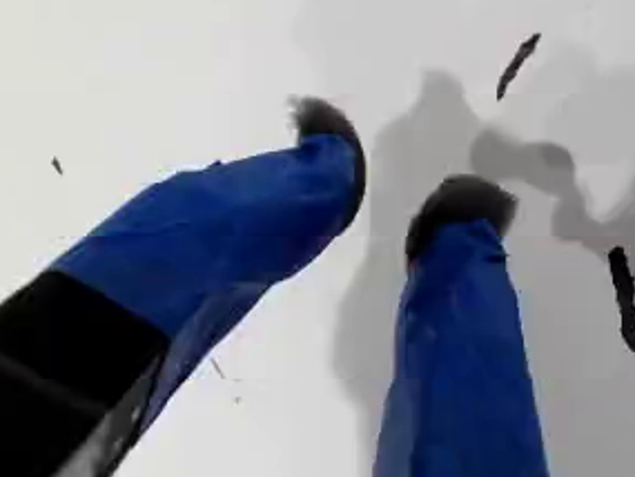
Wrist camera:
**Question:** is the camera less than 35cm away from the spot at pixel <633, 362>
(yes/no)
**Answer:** Yes.

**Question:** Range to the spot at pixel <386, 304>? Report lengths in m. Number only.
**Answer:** 0.192

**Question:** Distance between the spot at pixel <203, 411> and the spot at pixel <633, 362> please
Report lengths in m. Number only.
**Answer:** 0.088

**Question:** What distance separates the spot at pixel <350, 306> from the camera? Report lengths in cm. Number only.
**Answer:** 19.6

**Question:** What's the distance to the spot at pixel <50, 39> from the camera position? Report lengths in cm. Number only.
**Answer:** 22.0

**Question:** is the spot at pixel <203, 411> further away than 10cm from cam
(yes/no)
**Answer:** Yes.

